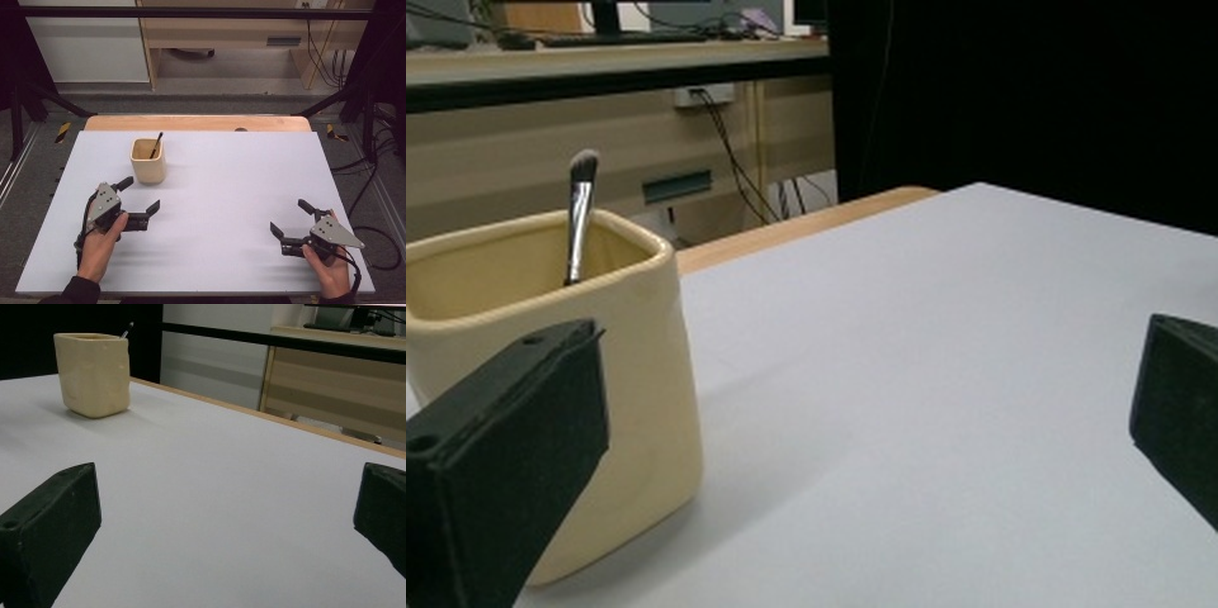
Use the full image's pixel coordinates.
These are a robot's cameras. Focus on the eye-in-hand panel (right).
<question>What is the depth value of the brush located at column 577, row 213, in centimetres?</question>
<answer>21.6</answer>
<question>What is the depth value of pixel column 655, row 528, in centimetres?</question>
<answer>21.7</answer>
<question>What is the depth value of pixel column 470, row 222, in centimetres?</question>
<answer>127.7</answer>
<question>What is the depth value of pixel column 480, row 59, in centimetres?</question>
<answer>114.4</answer>
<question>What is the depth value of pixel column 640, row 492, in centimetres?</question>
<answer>20.2</answer>
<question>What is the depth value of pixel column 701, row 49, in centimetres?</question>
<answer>140.9</answer>
